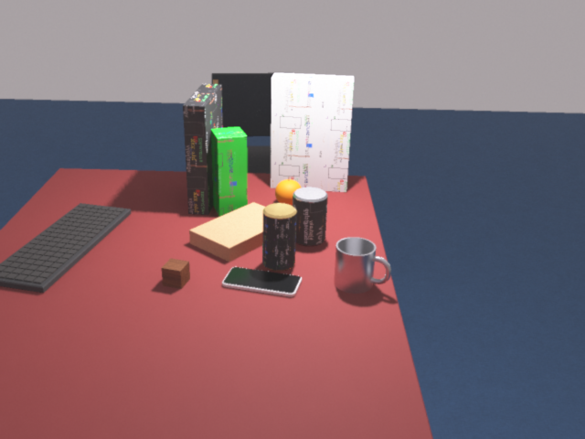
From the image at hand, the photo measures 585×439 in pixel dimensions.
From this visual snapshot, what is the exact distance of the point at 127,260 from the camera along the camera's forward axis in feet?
4.18

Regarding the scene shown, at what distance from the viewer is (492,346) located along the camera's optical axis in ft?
8.47

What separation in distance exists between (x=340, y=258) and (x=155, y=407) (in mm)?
437

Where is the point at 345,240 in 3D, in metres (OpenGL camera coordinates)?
(0.101, -0.041, -1.207)

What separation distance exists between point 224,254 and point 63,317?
0.34 meters

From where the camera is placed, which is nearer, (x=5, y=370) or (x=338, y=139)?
(x=5, y=370)

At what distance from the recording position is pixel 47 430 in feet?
2.79

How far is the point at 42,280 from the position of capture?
116.5 cm

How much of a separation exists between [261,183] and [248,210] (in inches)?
9.81

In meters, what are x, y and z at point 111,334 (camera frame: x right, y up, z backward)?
(-0.301, -0.191, -1.048)

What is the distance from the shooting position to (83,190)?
5.217ft

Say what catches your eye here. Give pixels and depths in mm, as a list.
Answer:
- box [230,233]: 1319 mm
- keyboard [59,247]: 1284 mm
- block [175,273]: 1169 mm

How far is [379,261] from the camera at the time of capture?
115.8cm

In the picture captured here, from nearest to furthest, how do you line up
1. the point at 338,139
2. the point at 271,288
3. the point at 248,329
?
the point at 248,329
the point at 271,288
the point at 338,139

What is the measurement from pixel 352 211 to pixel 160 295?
54.8cm

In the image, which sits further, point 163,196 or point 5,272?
point 163,196

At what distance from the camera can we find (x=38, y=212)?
146.8 cm

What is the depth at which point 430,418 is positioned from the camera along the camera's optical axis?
7.213 ft
